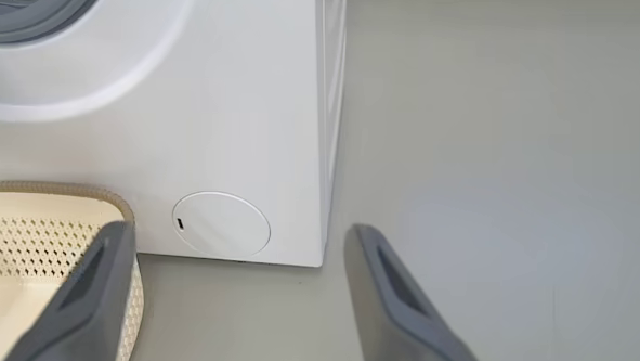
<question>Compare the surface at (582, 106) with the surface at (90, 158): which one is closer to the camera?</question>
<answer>The surface at (90, 158).</answer>
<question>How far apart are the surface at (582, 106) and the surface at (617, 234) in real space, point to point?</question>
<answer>About 24.3 centimetres.</answer>
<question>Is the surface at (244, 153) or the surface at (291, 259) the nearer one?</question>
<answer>The surface at (244, 153).</answer>
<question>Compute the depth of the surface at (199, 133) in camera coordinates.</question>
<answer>About 44.9 centimetres.</answer>
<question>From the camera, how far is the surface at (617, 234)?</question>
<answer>About 61.5 centimetres.</answer>
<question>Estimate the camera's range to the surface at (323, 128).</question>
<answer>About 47.2 centimetres.</answer>
